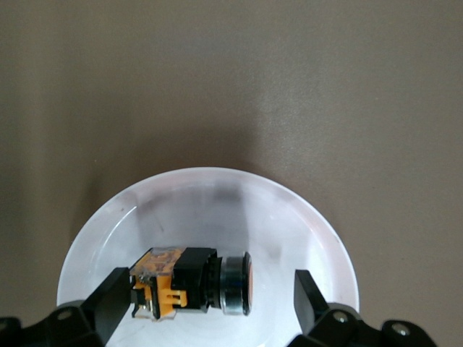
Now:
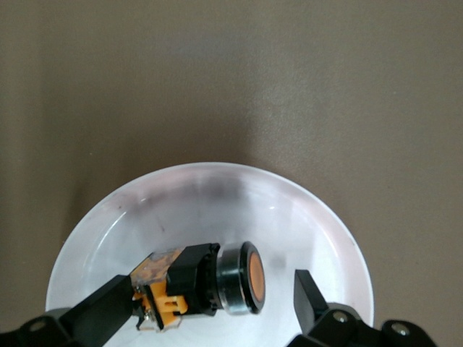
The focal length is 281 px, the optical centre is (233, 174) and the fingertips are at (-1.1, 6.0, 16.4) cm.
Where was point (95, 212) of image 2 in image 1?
[100, 214]
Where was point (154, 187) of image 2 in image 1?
[154, 190]
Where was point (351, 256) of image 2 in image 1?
[338, 253]
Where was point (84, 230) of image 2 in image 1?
[90, 230]
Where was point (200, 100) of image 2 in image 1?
[194, 109]
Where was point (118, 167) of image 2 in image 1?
[121, 171]
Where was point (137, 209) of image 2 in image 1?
[138, 210]
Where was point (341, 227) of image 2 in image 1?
[327, 226]
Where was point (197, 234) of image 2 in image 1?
[194, 234]
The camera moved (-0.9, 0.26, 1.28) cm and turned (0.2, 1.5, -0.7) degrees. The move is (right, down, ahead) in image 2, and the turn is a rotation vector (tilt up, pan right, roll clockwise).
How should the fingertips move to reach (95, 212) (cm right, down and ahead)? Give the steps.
Same point in image 1: (100, 214)
Lens distortion: small
Without the rotation = (100, 214) rotated by (-0.2, -1.5, 0.7) degrees = (90, 214)
Parallax in x = 90 − 95 = -5 px, too small to triangulate
Depth ≈ 14.8 cm
Right of the camera = (x − centre x) × depth ÷ focal length = (95 − 233) × 14.8 ÷ 281 = -7.3 cm
Down from the camera = (y − centre y) × depth ÷ focal length = (212 − 174) × 14.8 ÷ 281 = 2.0 cm
Offset = (right, down, depth) − fingertips = (-7.3, 2.0, 14.8) − (-1.1, 6.0, 16.4) = (-6.2, -4.0, -1.6) cm
Would closing now pinch that exact spot? no
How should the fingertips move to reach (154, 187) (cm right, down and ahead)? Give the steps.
Same point in image 1: (154, 190)
Lens distortion: small
Without the rotation = (154, 190) rotated by (-0.2, -1.5, 0.7) degrees = (146, 190)
Parallax in x = 146 − 154 = -8 px, too small to triangulate
Depth ≈ 15.4 cm
Right of the camera = (x − centre x) × depth ÷ focal length = (154 − 233) × 15.4 ÷ 281 = -4.3 cm
Down from the camera = (y − centre y) × depth ÷ focal length = (187 − 174) × 15.4 ÷ 281 = 0.7 cm
Offset = (right, down, depth) − fingertips = (-4.3, 0.7, 15.4) − (-1.1, 6.0, 16.4) = (-3.2, -5.3, -1.0) cm
Would closing now pinch that exact spot? no
